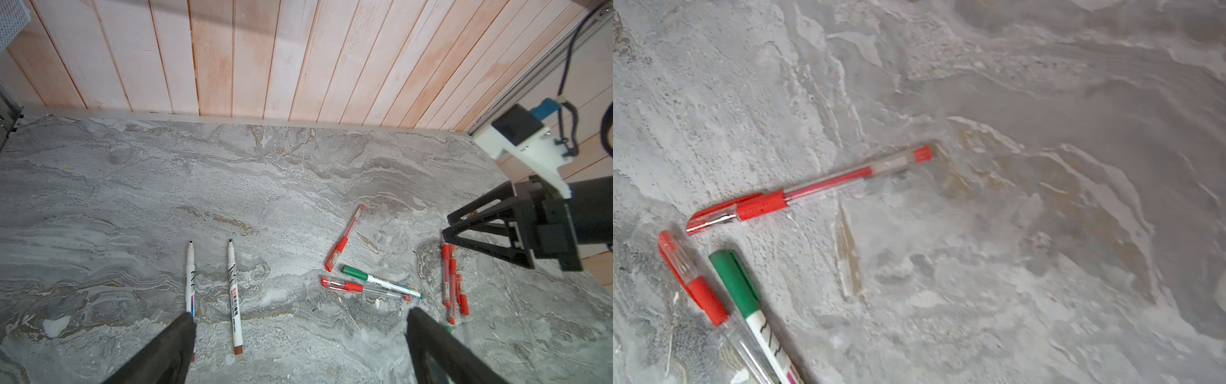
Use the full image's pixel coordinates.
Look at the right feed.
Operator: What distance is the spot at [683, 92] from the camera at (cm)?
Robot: 22.3cm
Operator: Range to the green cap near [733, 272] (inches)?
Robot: 7.7in
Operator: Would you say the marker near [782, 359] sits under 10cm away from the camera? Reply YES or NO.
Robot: NO
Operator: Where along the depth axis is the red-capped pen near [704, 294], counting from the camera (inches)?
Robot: 7.6in
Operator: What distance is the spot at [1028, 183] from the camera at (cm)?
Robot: 21.5cm
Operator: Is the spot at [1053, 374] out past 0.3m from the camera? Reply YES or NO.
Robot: NO
